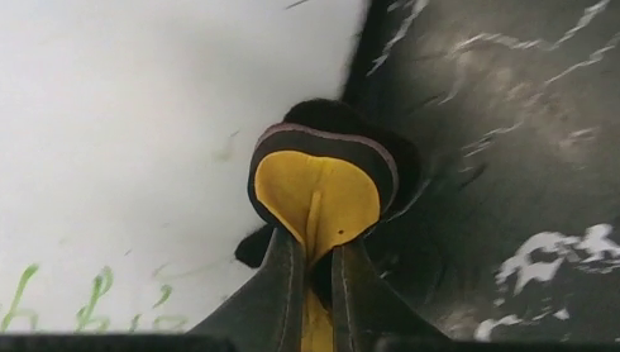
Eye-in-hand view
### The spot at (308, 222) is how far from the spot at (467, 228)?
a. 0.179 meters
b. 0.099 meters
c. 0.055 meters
b

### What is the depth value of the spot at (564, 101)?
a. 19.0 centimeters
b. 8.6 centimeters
a

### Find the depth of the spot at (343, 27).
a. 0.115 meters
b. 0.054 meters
a

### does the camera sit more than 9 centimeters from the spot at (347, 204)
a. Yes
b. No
a

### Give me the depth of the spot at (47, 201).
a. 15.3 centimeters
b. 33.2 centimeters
a

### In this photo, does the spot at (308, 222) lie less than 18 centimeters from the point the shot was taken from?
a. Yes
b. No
a

